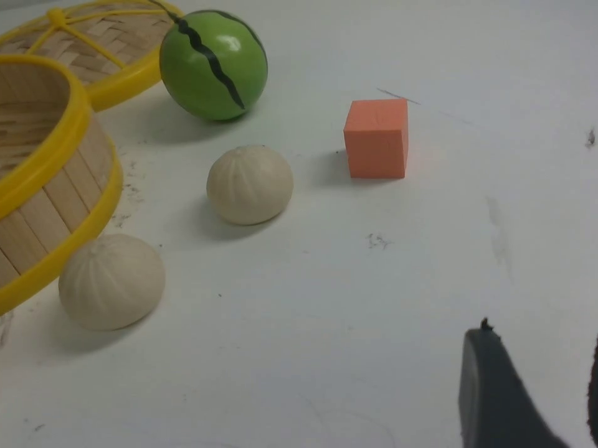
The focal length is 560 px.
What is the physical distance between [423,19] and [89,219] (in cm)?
32.4

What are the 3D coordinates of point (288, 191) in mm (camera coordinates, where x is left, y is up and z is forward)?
(6, 19, 335)

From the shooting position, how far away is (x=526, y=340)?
0.813ft

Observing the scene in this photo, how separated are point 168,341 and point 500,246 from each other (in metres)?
0.177

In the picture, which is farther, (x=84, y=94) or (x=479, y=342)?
(x=84, y=94)

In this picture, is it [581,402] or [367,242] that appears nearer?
[581,402]

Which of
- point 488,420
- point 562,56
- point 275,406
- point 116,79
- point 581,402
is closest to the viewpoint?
point 488,420

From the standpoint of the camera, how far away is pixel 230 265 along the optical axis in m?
0.318

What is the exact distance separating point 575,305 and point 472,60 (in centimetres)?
23.6

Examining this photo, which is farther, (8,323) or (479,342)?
(8,323)

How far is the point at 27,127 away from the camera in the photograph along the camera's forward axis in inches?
16.45

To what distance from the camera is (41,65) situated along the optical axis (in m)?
0.409

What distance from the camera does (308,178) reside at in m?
0.362

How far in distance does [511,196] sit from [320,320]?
130 mm

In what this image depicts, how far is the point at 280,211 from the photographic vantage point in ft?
1.121

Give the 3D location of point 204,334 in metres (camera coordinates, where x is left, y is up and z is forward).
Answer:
(0.048, -0.056, 0.287)

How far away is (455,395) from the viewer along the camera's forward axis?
23.5cm

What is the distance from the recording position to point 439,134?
0.369 metres

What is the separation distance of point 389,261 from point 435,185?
65 millimetres

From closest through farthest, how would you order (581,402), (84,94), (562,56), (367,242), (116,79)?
(581,402) → (367,242) → (84,94) → (562,56) → (116,79)

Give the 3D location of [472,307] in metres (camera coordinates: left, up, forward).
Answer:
(-0.083, -0.040, 0.266)

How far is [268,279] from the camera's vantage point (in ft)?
0.999

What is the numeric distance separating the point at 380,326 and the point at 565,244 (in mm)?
105
